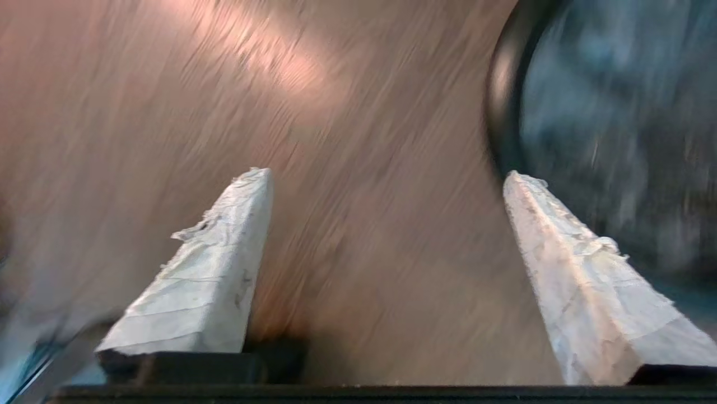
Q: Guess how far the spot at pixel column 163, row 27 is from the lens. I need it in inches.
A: 28.7 in or so.
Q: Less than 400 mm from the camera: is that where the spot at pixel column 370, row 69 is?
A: Nope.
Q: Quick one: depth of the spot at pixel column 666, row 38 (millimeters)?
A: Around 428 mm.
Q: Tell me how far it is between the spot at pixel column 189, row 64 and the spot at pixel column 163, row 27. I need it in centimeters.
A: About 10.7 cm, straight-line.
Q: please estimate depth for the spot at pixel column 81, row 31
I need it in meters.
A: Around 0.825 m.
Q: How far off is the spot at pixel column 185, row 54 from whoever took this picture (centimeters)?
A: 71.1 cm from the camera.
